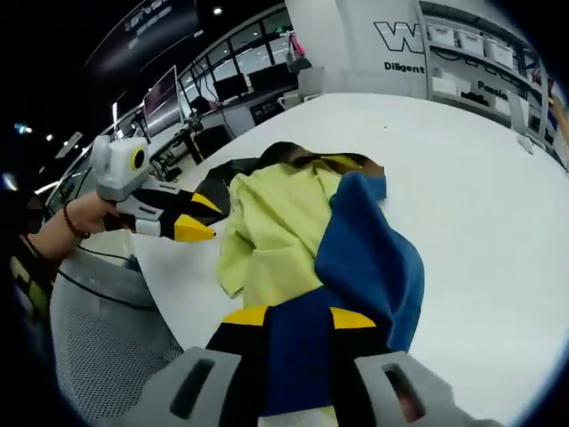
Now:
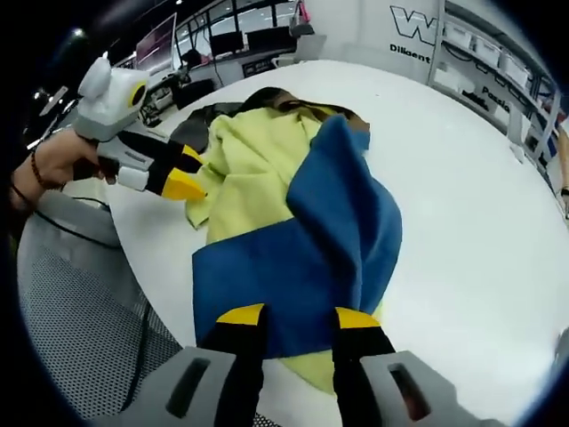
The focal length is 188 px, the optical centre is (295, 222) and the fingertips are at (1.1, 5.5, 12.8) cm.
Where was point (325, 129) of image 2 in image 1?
[344, 188]
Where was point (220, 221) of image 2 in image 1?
[255, 293]
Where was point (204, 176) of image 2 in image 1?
[231, 245]
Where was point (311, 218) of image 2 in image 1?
[340, 284]
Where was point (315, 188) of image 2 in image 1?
[340, 253]
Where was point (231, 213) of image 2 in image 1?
[264, 286]
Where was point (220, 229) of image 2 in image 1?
[253, 300]
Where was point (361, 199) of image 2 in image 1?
[384, 257]
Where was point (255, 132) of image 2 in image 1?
[274, 193]
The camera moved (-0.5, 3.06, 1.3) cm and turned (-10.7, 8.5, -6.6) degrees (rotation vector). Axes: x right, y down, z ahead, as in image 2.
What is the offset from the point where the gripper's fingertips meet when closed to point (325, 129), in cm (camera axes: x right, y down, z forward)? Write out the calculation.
Same point in image 1: (344, 188)
Lens distortion: too large to triangulate
Depth ≈ 16.4 cm
Right of the camera ≈ 2.9 cm
Down from the camera ≈ -9.0 cm
From the fingertips = (right, down, depth) − fingertips = (2.9, -9.0, 16.4) − (1.1, 5.5, 12.8) = (1.8, -14.5, 3.6) cm
Between the fingers? no
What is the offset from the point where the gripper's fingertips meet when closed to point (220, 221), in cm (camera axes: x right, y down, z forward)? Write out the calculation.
Same point in image 1: (255, 293)
Lens distortion: too large to triangulate
Depth ≈ 15.2 cm
Right of the camera ≈ -6.4 cm
Down from the camera ≈ -0.1 cm
From the fingertips = (right, down, depth) − fingertips = (-6.4, -0.1, 15.2) − (1.1, 5.5, 12.8) = (-7.5, -5.6, 2.4) cm
Between the fingers? no
